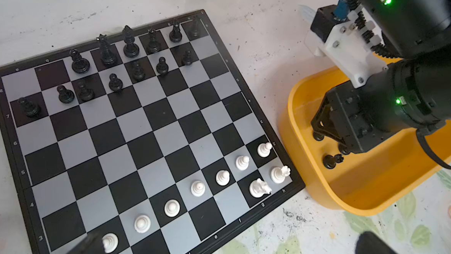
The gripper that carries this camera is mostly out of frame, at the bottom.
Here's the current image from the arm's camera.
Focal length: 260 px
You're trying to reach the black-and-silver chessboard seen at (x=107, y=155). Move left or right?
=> My answer: left.
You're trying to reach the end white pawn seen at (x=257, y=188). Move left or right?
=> My answer: right.
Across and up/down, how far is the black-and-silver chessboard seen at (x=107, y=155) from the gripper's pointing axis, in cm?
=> Shift 13.7 centimeters left and 9.3 centimeters down.
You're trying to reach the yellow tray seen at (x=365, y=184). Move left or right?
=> My answer: right.
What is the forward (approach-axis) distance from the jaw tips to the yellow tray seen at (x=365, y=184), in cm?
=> Roughly 20.9 centimeters ahead of the tips.
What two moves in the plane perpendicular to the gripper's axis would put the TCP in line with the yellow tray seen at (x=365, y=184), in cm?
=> It's 18.8 centimeters right and 16.8 centimeters down.
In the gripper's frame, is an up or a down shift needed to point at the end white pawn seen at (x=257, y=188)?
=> Go down.
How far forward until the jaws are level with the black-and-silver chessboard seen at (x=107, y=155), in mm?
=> Approximately 175 millimeters.
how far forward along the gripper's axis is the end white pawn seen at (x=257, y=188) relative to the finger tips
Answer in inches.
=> Around 6.4 inches forward.
